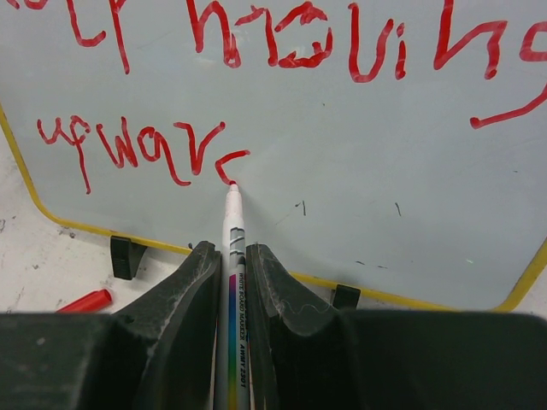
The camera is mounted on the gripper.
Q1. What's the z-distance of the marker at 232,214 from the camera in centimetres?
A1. 16.4

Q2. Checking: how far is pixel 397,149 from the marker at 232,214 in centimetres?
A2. 7.6

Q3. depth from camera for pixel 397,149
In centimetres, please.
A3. 16.3

